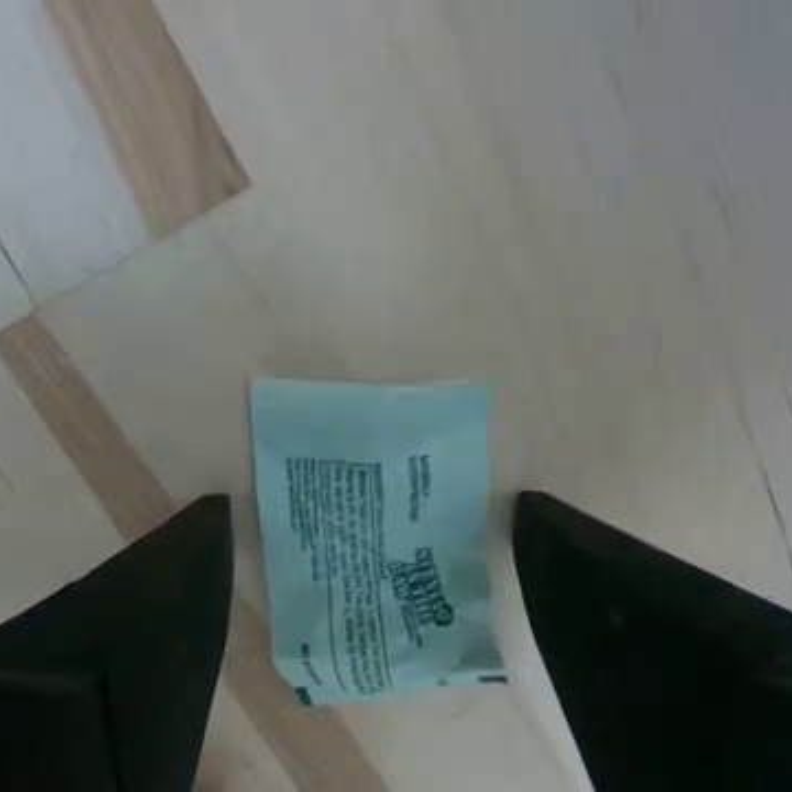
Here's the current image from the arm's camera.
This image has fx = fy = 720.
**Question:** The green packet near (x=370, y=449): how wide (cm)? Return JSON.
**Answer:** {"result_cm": 3.0}

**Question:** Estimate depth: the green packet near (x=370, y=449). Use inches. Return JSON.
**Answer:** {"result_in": 3.7}

